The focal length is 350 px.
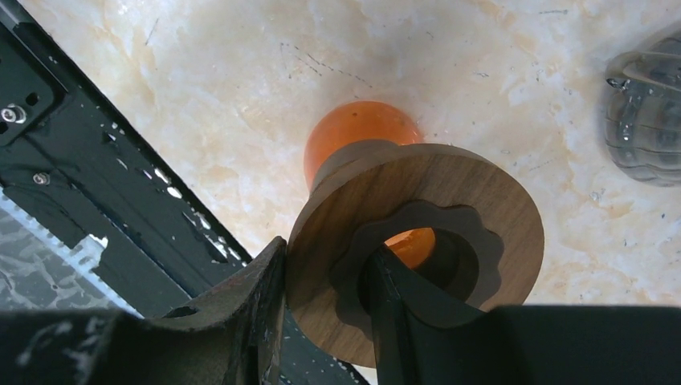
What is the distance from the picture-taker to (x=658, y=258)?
0.30 m

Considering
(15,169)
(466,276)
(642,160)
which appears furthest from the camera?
(15,169)

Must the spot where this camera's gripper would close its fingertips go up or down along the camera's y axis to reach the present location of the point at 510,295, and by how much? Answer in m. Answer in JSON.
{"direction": "down", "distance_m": 0.020}

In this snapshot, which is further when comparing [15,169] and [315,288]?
[15,169]

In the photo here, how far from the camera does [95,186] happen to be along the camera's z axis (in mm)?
273

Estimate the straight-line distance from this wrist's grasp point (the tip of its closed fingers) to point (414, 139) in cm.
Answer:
12.9

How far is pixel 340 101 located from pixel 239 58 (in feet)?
0.25

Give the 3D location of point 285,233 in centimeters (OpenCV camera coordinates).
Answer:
(-4.6, 3.3, 29.2)

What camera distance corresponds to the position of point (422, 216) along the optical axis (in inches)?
4.68

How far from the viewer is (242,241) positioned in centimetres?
29.6

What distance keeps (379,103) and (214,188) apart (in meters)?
0.14

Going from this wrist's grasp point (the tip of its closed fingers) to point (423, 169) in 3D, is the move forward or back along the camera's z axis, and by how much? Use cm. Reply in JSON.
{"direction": "back", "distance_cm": 3.6}

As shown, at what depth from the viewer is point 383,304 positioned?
10.1 centimetres

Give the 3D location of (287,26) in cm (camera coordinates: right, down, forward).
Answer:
(-3.5, -11.2, 22.9)

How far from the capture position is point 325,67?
0.786 ft

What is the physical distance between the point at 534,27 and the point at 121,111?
0.967 feet

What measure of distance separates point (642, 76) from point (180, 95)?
0.29 meters

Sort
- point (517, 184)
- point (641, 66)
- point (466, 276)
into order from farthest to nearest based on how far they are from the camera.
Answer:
point (641, 66) → point (466, 276) → point (517, 184)

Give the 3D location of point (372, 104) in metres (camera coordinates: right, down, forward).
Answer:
(0.022, -0.064, 0.247)

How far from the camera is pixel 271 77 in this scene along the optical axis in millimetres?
243

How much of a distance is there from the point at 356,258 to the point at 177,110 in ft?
0.65

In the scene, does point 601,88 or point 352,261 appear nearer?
point 352,261

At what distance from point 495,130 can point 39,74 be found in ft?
1.06

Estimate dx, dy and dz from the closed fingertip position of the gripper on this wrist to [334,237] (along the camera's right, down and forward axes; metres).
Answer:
(0.002, -0.006, -0.028)

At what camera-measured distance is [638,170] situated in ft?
0.77

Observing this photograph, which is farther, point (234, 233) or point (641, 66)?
point (234, 233)

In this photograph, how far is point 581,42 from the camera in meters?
0.23
